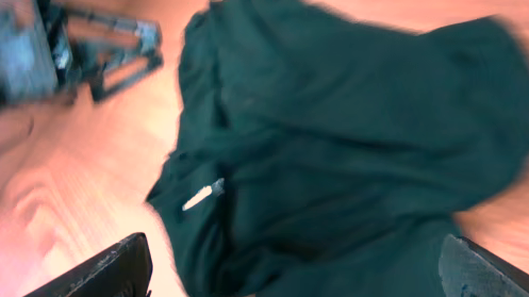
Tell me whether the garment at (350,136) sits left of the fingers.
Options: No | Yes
No
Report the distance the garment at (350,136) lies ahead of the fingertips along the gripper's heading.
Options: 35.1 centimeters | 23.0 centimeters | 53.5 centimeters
23.0 centimeters
